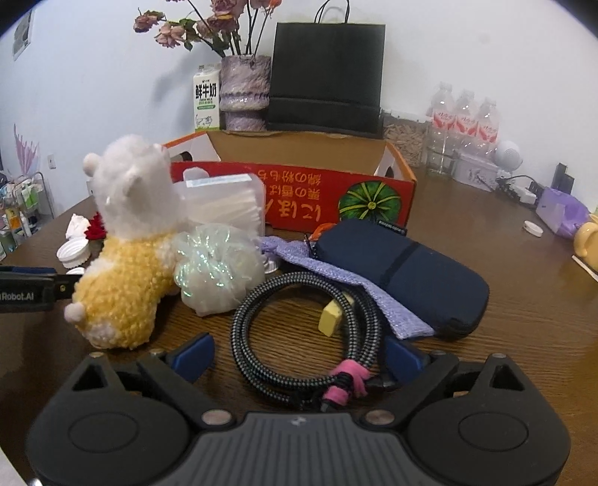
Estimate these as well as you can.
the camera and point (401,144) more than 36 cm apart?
Yes

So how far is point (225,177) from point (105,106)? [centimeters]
106.6 cm or so.

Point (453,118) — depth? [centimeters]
It's 51.8 cm away.

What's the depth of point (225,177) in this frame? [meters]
Roughly 0.220 m from the viewpoint.

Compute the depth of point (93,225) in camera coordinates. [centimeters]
About 23.2 cm from the camera.

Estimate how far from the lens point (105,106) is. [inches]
I'd say 29.9 in.

